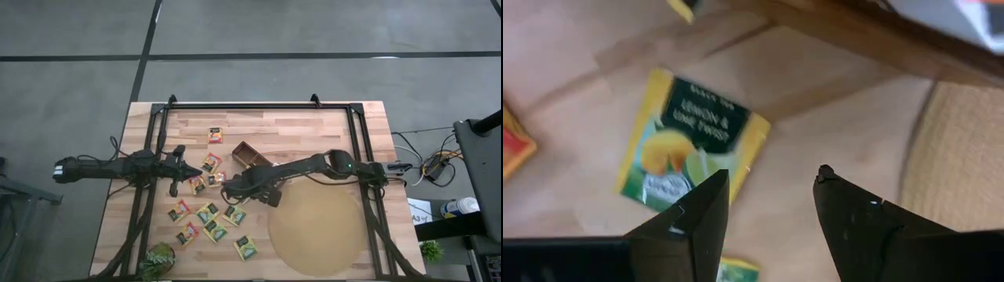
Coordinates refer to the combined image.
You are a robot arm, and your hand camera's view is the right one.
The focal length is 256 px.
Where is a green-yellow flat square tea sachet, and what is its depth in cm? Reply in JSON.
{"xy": [692, 141], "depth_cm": 13.5}
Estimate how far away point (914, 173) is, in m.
0.138
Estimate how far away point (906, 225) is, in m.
0.062
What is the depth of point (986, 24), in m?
0.114
